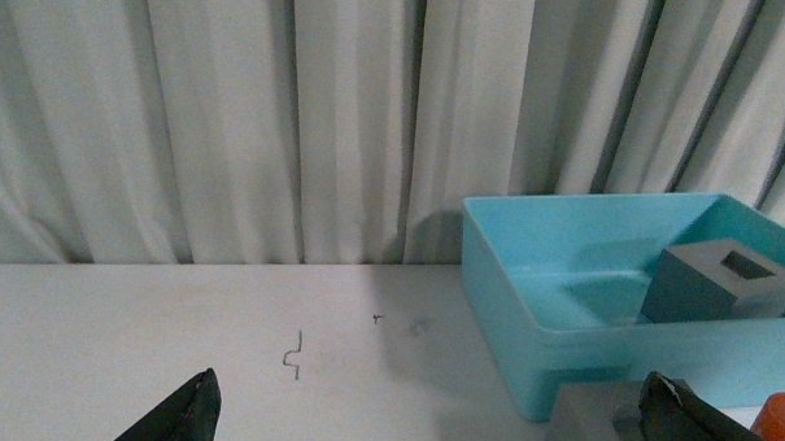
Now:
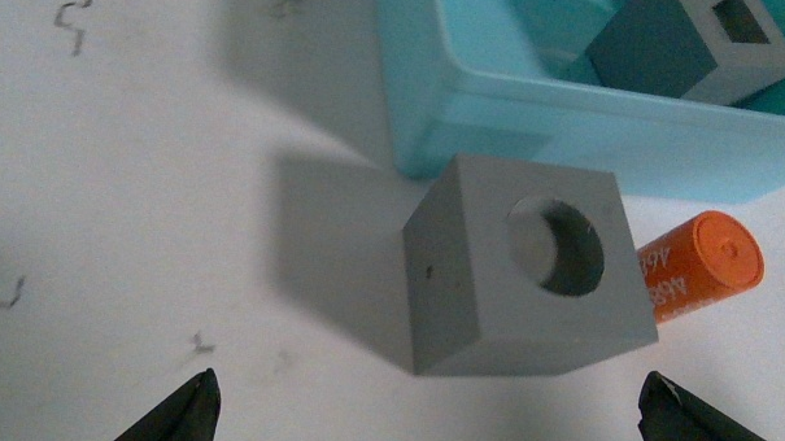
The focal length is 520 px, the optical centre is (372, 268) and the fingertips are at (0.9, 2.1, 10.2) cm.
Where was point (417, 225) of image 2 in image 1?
out of view
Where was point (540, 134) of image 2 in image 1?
[620, 365]
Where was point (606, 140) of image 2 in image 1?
[672, 361]
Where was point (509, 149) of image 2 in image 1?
[599, 379]
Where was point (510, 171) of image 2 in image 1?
[604, 389]
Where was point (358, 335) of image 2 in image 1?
out of view
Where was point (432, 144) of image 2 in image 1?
[542, 390]
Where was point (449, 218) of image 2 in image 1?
[571, 431]
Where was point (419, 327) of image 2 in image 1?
out of view
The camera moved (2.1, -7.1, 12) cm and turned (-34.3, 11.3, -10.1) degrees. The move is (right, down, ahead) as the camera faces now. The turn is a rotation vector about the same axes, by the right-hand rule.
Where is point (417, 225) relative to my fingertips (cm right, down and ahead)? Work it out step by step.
Match in image 1: out of view, so can't triangulate
Depth ≈ 29.1 cm
Right of the camera = (x - centre x) * depth / focal length = (417 - 372) * 29.1 / 520 = 2.5 cm
Down from the camera = (y - centre y) * depth / focal length = (225 - 268) * 29.1 / 520 = -2.4 cm
From the fingertips = (right, down, depth) - fingertips = (2.5, -2.4, 29.1) - (0.9, 2.1, 10.2) = (1.6, -4.5, 18.9) cm
Between the fingers? no
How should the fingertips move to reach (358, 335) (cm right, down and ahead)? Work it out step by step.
Match in image 1: out of view, so can't triangulate
Depth ≈ 27.8 cm
Right of the camera = (x - centre x) * depth / focal length = (358 - 372) * 27.8 / 520 = -0.7 cm
Down from the camera = (y - centre y) * depth / focal length = (335 - 268) * 27.8 / 520 = 3.6 cm
From the fingertips = (right, down, depth) - fingertips = (-0.7, 3.6, 27.8) - (0.9, 2.1, 10.2) = (-1.6, 1.5, 17.6) cm
Between the fingers? no
